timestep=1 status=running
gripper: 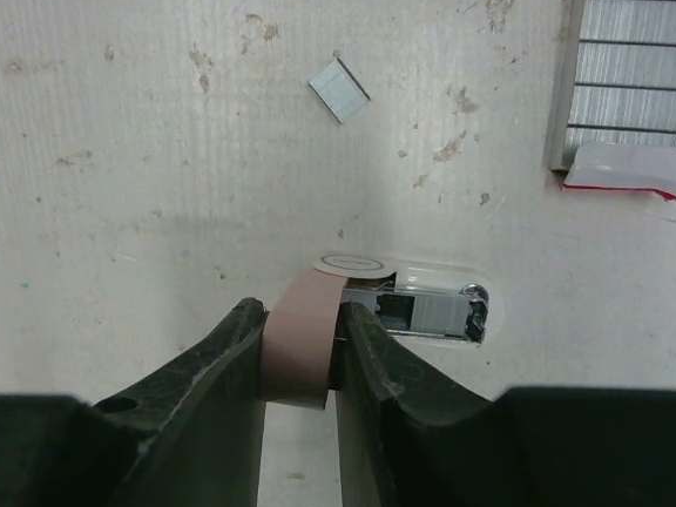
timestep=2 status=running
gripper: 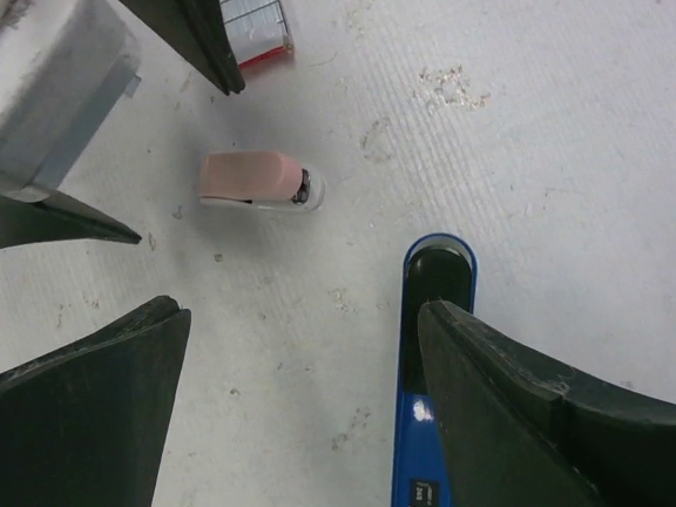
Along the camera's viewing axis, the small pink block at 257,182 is 24.3 centimetres out.
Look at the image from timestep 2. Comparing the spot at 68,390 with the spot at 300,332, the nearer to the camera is the spot at 68,390.
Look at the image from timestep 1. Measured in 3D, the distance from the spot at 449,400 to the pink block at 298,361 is 4.5 centimetres.
